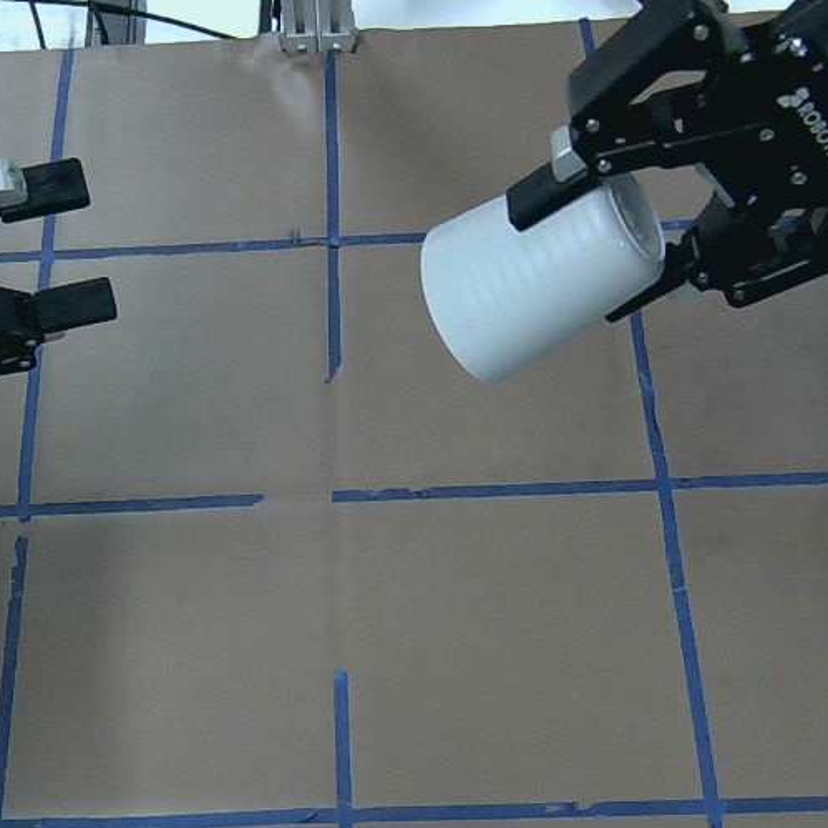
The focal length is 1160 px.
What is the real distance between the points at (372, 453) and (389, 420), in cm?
3.0
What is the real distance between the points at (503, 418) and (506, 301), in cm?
43.6
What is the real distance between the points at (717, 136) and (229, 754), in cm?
53.0
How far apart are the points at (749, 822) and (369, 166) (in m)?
0.613
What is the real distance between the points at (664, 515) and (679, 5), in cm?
51.5
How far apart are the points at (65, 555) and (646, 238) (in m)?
0.530
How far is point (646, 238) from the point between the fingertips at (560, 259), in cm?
3.6
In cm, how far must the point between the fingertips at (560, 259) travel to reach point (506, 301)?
3.9
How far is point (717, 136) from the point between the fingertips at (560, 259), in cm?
8.8
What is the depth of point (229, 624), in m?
0.843
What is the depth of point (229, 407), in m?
0.919
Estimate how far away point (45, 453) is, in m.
0.912
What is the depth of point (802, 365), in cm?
90.6
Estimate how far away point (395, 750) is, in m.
0.799
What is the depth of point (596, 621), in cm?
83.3
